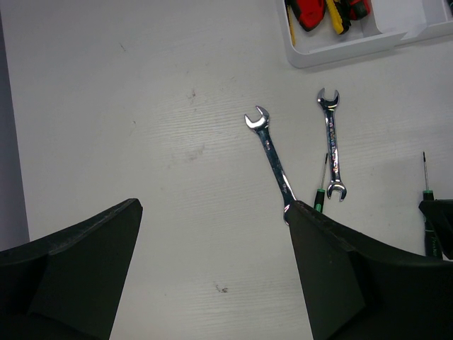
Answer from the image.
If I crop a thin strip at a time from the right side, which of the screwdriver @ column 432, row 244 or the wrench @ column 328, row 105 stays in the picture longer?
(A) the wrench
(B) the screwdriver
(A) the wrench
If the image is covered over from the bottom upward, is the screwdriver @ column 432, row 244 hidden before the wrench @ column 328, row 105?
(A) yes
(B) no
(A) yes
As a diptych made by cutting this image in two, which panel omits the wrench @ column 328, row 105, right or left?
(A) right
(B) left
(B) left
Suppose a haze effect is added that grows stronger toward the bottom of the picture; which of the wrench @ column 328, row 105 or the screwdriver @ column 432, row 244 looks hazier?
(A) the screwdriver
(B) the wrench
(A) the screwdriver
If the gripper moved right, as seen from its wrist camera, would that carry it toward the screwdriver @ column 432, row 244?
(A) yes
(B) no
(A) yes
